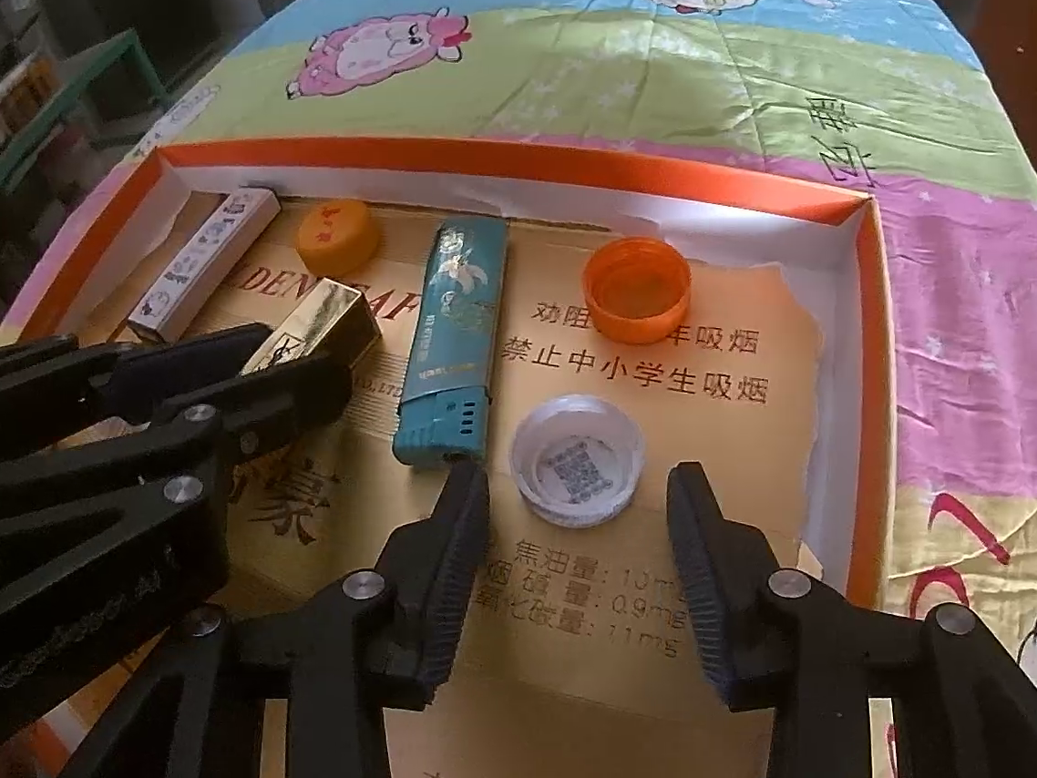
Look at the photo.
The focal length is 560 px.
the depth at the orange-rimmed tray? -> Roughly 11.9 centimeters
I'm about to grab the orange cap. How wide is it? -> Roughly 2.9 centimeters
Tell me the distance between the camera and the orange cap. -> Roughly 15.7 centimeters
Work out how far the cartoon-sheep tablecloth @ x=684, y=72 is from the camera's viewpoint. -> Roughly 24.0 centimeters
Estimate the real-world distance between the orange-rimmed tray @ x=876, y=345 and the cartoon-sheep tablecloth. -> Roughly 17.5 centimeters
